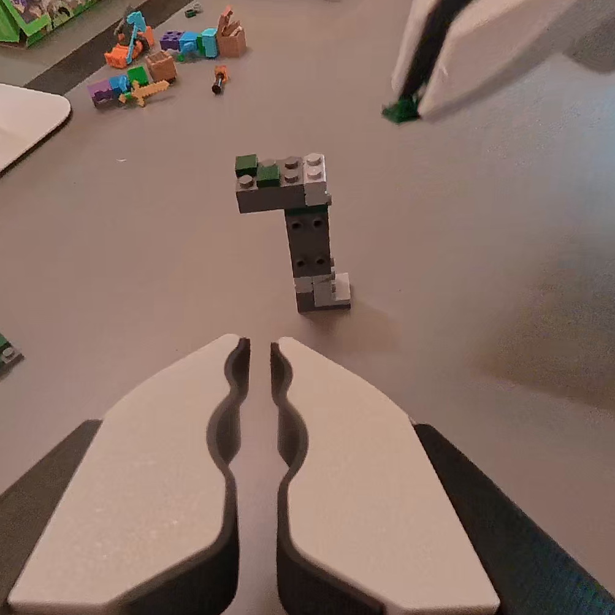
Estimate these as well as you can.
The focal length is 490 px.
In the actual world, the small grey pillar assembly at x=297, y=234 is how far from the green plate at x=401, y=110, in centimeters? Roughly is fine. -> 6 centimeters or so.
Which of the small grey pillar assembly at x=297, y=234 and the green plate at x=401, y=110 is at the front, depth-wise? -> That would be the green plate.
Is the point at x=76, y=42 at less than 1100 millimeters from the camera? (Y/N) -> Y
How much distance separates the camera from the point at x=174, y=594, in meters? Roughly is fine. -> Looks like 0.06 meters.
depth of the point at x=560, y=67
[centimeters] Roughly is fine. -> It's roughly 35 centimeters from the lens.
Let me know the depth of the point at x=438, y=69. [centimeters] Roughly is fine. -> The camera is 15 centimeters from the point at x=438, y=69.
